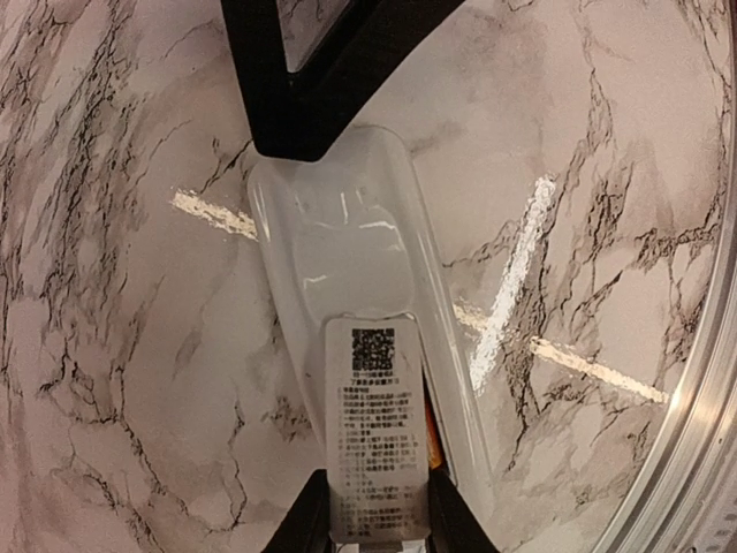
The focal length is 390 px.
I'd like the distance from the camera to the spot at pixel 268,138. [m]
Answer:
The camera is 0.078 m from the spot at pixel 268,138.
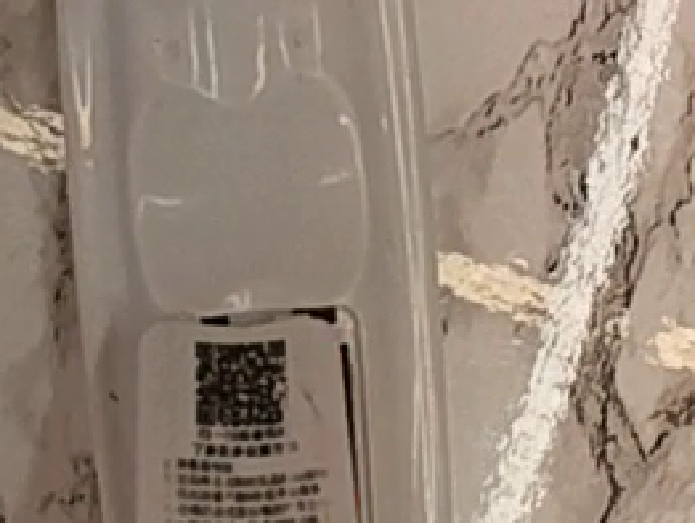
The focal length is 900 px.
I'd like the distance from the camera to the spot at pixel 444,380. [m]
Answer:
The camera is 0.125 m from the spot at pixel 444,380.
